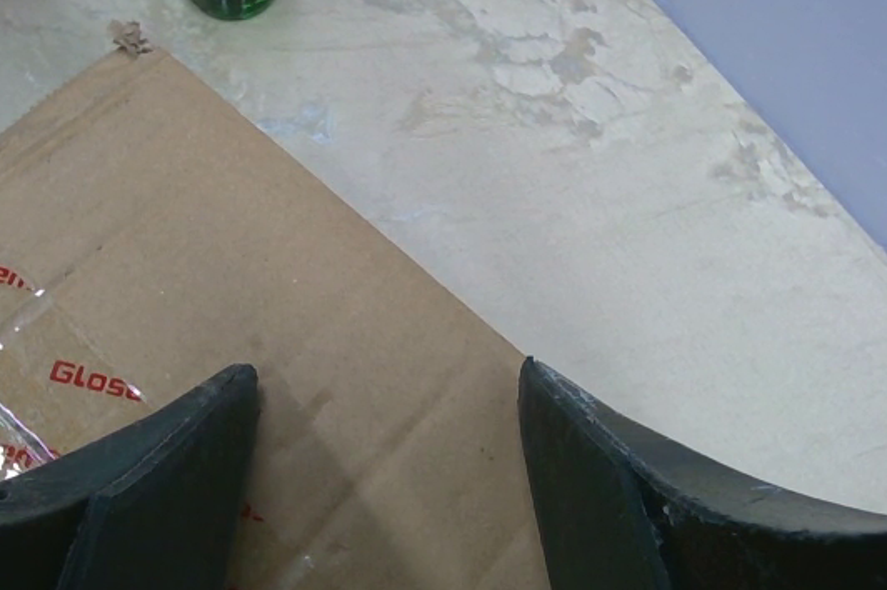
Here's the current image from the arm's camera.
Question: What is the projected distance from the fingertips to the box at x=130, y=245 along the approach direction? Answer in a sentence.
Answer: For the fingertips to be even with the box at x=130, y=245, the arm must advance 1.1 inches.

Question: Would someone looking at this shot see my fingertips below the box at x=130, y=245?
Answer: Yes.

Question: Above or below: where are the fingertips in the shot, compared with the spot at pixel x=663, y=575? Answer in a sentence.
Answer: In the shot, the fingertips are above the spot at pixel x=663, y=575.

